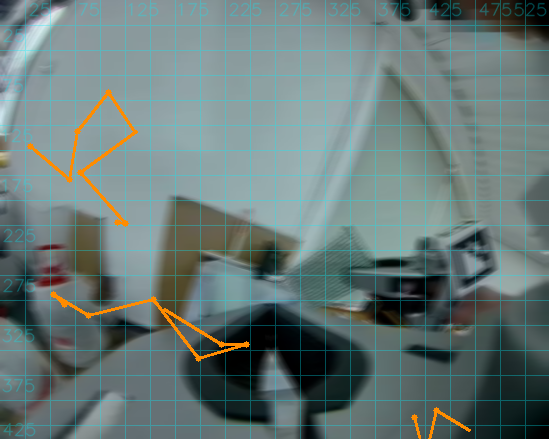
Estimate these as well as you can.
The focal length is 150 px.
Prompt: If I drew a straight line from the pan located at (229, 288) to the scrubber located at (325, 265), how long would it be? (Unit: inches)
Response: roughly 16.7 inches

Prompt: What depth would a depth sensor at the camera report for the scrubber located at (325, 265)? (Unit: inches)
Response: roughly 8.3 inches

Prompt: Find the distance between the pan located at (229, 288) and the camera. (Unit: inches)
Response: roughly 20.0 inches

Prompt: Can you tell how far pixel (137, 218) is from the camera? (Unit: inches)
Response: roughly 21.3 inches

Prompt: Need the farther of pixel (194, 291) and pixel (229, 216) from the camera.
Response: pixel (229, 216)

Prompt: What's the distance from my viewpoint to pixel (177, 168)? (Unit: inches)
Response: roughly 21.5 inches

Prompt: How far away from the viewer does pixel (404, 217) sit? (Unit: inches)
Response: roughly 46.3 inches

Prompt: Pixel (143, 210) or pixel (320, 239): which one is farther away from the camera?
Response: pixel (320, 239)

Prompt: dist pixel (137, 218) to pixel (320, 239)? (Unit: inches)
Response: roughly 39.1 inches

